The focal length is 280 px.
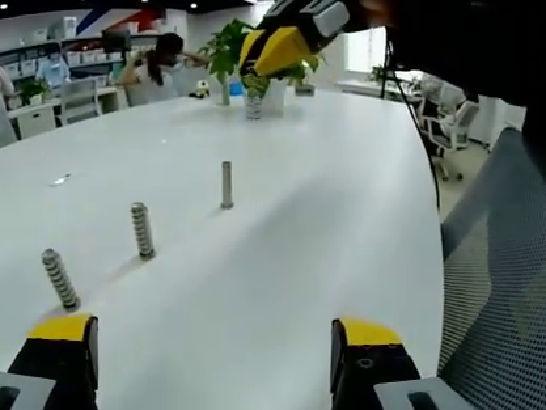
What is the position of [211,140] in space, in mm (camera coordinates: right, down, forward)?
(-139, -147, 610)

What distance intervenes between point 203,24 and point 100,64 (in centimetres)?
298.9

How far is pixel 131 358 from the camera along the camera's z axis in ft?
0.498

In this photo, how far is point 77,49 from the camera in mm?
3705

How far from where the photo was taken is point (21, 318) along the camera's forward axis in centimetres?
14.7

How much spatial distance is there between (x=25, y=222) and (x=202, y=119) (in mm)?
642

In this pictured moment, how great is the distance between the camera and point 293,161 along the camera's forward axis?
504mm

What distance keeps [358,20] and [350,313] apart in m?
0.290

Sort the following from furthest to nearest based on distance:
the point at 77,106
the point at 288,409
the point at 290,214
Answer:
the point at 77,106 → the point at 290,214 → the point at 288,409

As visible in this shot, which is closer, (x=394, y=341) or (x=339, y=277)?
(x=394, y=341)

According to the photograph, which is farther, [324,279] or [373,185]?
[373,185]

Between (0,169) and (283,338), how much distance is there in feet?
2.426

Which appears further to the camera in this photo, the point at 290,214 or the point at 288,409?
the point at 290,214

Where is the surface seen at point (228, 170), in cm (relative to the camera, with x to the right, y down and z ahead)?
(-5.3, -4.0, 32.4)

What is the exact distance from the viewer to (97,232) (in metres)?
0.274

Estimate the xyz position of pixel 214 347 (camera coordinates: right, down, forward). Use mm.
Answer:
(-37, 100, 172)

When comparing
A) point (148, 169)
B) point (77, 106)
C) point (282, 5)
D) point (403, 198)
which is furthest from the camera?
point (77, 106)

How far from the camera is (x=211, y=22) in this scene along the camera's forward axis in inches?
226.03

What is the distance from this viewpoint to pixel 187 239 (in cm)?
28.3

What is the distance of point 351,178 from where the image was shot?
449 millimetres

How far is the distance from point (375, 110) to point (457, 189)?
80.74 inches

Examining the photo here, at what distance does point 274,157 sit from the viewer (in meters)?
0.517

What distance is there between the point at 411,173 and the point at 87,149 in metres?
0.722
